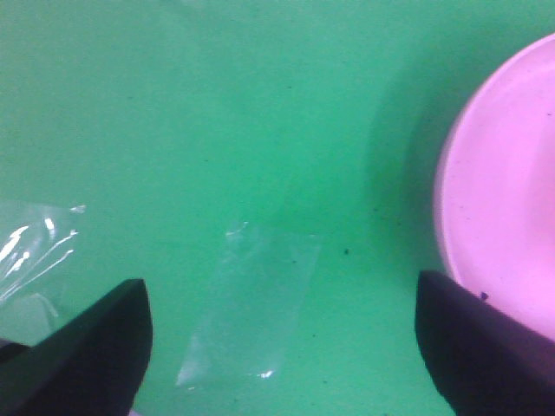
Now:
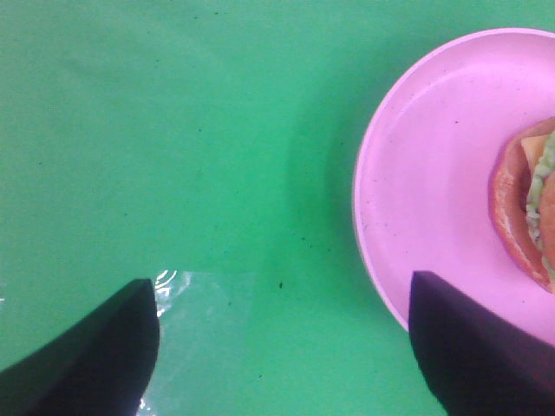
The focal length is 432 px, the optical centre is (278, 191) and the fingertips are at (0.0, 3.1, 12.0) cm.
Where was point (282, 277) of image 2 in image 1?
[348, 244]
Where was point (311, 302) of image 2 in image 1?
[374, 272]
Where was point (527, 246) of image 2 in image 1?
out of view
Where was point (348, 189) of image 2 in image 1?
[428, 167]
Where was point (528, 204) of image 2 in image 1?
out of view
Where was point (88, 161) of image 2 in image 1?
[178, 104]
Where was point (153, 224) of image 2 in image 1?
[232, 173]
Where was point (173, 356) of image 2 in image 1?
[233, 304]
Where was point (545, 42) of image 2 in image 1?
out of view
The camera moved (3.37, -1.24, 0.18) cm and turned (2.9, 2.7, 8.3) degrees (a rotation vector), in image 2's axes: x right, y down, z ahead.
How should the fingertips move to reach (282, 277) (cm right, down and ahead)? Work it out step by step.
Same point in image 1: (348, 244)
Lens distortion: small
Without the rotation = (348, 244) rotated by (-2.9, -2.7, -8.3) degrees = (336, 257)
Parallax in x = 336 - 282 = 54 px
Pixels from centre = 336 - 278 = 58 px
Depth = (focal length * move right - pixels from centre * move ahead) / parallax = (432 * 3.37 - 58 * 0.18) / 54 = (1455.84 - 10.44) / 54 = 1445.4 / 54 = 26.8 cm
Right of the camera = (x - centre x) * depth / focal length = (282 - 278) * 26.8 / 432 = 0.2 cm
Down from the camera = (y - centre y) * depth / focal length = (277 - 191) * 26.8 / 432 = 5.3 cm
From the fingertips = (right, down, depth) - fingertips = (0.2, 5.3, 26.8) - (0.0, 3.1, 12.0) = (0.2, 2.2, 14.8) cm
Is that point where the fingertips would close? no
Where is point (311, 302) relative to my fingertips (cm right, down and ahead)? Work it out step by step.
Same point in image 1: (374, 272)
Lens distortion: small
Without the rotation = (374, 272) rotated by (-2.9, -2.7, -8.3) degrees = (366, 281)
Parallax in x = 366 - 311 = 55 px
Pixels from centre = 366 - 278 = 88 px
Depth = (focal length * move right - pixels from centre * move ahead) / parallax = (432 * 3.37 - 88 * 0.18) / 55 = (1455.84 - 15.84) / 55 = 1440 / 55 = 26.2 cm
Right of the camera = (x - centre x) * depth / focal length = (311 - 278) * 26.2 / 432 = 2.0 cm
Down from the camera = (y - centre y) * depth / focal length = (302 - 191) * 26.2 / 432 = 6.7 cm
From the fingertips = (right, down, depth) - fingertips = (2.0, 6.7, 26.2) - (0.0, 3.1, 12.0) = (2.0, 3.6, 14.2) cm
Is that point where the fingertips would close? no
